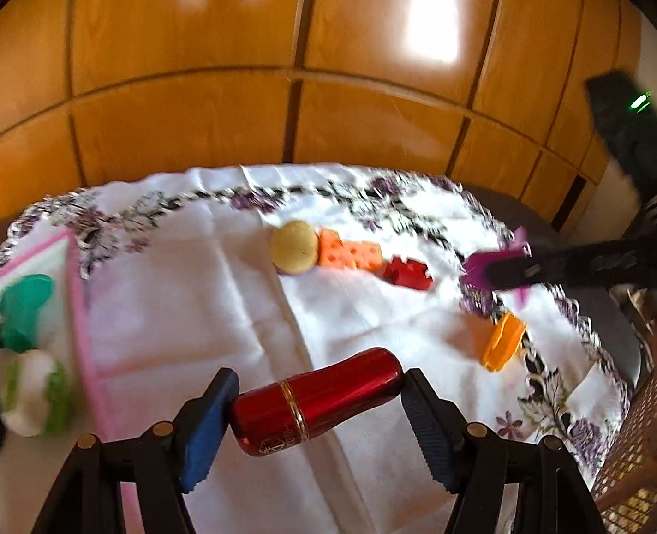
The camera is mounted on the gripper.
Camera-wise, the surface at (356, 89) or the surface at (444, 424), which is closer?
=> surface at (444, 424)
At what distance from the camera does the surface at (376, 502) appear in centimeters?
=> 11.7
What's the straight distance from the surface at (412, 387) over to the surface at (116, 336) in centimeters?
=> 20.2
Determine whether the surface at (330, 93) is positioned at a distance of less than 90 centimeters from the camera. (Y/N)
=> Y.
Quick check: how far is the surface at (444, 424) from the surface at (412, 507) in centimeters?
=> 10.5
